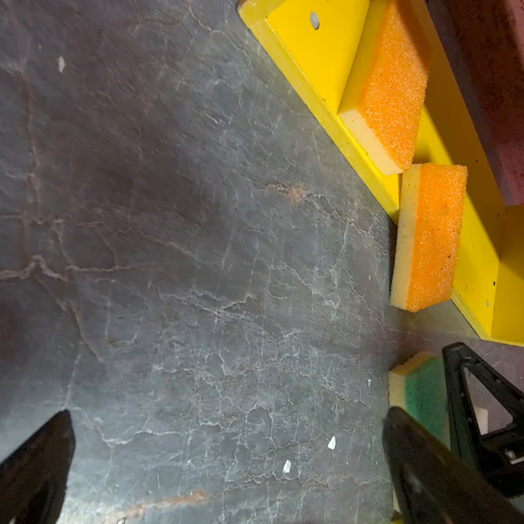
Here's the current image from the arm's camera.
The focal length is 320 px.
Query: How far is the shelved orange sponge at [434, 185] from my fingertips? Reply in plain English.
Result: Measured at the fingertips, my distance to the shelved orange sponge at [434, 185] is 10.7 in.
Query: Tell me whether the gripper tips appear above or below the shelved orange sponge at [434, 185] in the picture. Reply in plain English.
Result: The gripper tips appear below the shelved orange sponge at [434, 185] in the picture.
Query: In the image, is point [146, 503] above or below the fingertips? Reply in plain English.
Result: In the image, point [146, 503] is below the fingertips.
